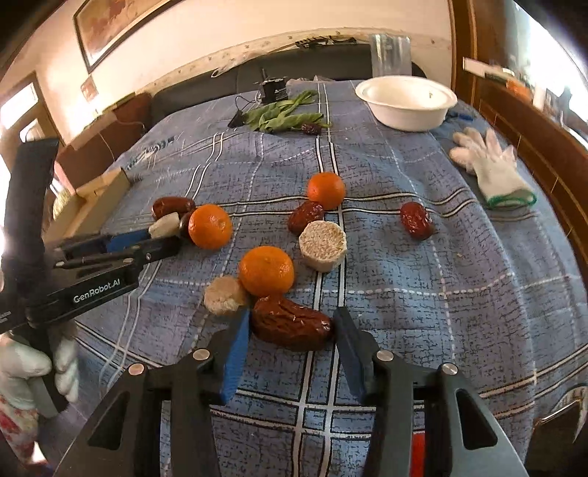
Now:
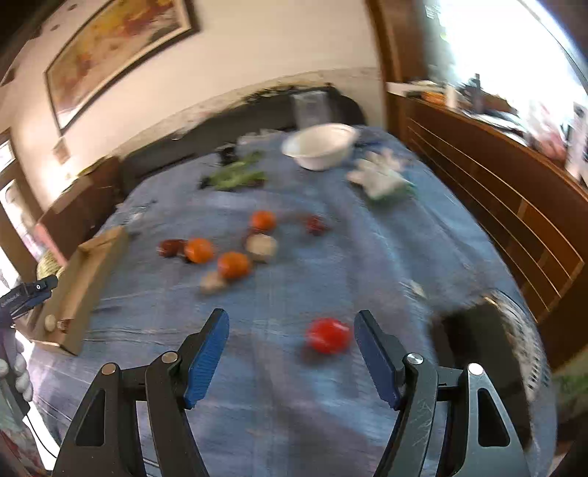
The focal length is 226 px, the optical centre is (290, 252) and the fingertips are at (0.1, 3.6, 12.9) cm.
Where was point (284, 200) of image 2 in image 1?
[356, 161]
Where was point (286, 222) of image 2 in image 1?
[362, 198]
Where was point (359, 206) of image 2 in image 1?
[476, 204]
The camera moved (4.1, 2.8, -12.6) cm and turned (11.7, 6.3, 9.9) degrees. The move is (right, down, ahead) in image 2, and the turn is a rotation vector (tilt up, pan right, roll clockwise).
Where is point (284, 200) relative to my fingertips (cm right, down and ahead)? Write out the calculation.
Match in image 1: (356, 161)
Lens distortion: too large to triangulate
Depth ≈ 34.6 cm
Right of the camera ≈ -1.0 cm
Down from the camera ≈ -8.1 cm
Offset = (right, down, depth) - fingertips = (-1.0, -8.1, 34.6) - (0.1, 3.6, 12.9) = (-1.1, -11.7, 21.7) cm
Between the fingers? no
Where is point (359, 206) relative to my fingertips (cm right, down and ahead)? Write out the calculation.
Match in image 1: (476, 204)
Lens distortion: too large to triangulate
Depth ≈ 28.6 cm
Right of the camera ≈ 9.1 cm
Down from the camera ≈ -6.1 cm
Offset = (right, down, depth) - fingertips = (9.1, -6.1, 28.6) - (0.1, 3.6, 12.9) = (9.0, -9.7, 15.7) cm
Between the fingers? no
